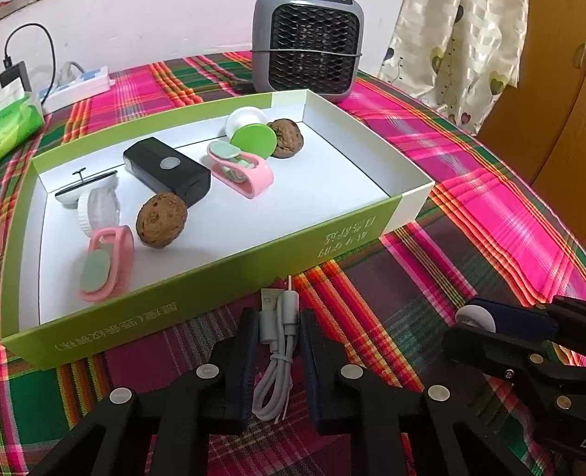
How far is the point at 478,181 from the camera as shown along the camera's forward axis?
248 millimetres

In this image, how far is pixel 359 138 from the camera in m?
0.203

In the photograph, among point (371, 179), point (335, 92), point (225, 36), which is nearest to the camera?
point (371, 179)

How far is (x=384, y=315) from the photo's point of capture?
13.7cm

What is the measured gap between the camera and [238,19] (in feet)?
1.402

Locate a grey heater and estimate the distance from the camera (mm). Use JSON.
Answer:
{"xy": [308, 39], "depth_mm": 232}

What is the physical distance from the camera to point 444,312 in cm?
14.3

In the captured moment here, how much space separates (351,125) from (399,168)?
54mm

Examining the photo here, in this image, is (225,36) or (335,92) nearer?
(335,92)

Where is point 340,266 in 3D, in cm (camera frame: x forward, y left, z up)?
(15.4, -2.6, -1.5)

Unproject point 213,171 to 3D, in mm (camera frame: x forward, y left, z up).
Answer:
(184, 53, 45)

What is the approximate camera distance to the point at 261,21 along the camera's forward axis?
0.709ft

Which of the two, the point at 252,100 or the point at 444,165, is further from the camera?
the point at 444,165

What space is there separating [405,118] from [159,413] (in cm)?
37.2

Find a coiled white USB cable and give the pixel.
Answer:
(276,346)

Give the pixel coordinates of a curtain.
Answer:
(463, 23)

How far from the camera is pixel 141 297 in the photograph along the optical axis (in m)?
0.090

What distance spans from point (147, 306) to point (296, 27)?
269mm

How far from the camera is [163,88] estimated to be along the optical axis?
0.305 metres

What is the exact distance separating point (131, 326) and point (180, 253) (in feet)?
0.173
